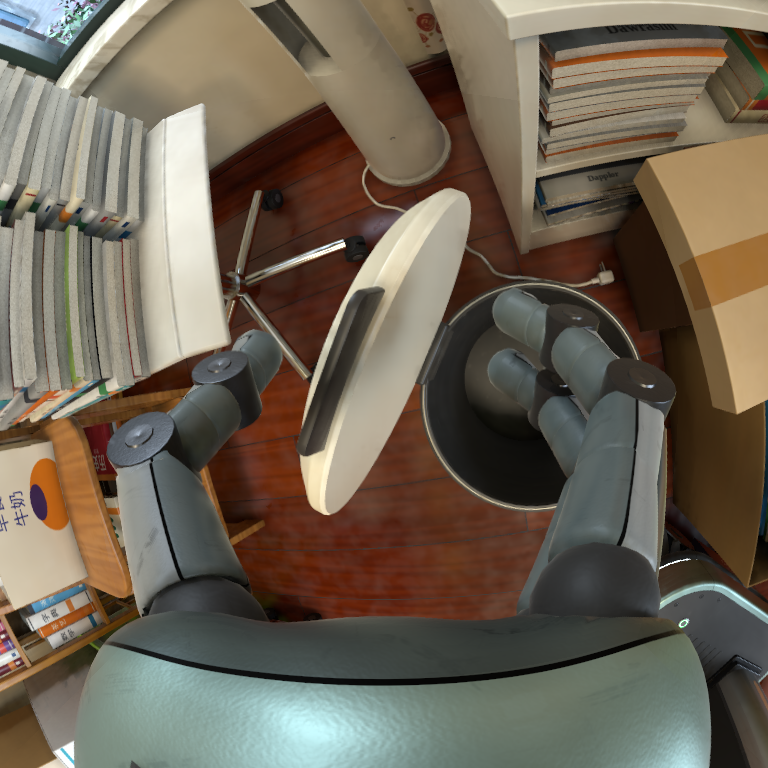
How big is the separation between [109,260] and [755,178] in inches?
28.37

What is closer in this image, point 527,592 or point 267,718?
point 267,718

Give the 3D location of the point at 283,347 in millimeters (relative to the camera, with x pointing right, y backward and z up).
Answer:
(-204, -742, 74)

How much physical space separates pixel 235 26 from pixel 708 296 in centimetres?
75.8

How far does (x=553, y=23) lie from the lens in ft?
0.417

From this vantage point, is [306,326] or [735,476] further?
[306,326]

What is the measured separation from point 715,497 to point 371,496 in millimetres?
689

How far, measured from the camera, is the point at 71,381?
311 mm

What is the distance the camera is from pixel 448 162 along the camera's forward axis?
2.285 feet

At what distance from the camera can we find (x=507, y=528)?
720 millimetres

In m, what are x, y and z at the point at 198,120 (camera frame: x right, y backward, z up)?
(-0.263, -0.394, 0.374)

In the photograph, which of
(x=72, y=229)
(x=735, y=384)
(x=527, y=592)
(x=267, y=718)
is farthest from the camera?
(x=72, y=229)

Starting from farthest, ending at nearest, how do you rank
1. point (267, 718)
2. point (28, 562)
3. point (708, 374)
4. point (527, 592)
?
point (28, 562) → point (708, 374) → point (527, 592) → point (267, 718)

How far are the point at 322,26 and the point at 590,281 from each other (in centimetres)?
60.6

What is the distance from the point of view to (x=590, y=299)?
33.5 centimetres

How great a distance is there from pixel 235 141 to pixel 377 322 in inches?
33.65

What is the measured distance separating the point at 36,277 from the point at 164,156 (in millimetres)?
246

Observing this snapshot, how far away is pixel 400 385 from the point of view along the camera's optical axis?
11.47 inches

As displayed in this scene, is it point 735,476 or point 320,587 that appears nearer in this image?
point 735,476

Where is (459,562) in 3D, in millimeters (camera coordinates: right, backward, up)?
(168, -761, -398)

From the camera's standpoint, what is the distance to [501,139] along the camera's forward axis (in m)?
0.365

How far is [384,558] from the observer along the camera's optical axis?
822 mm

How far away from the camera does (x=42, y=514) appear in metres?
0.484
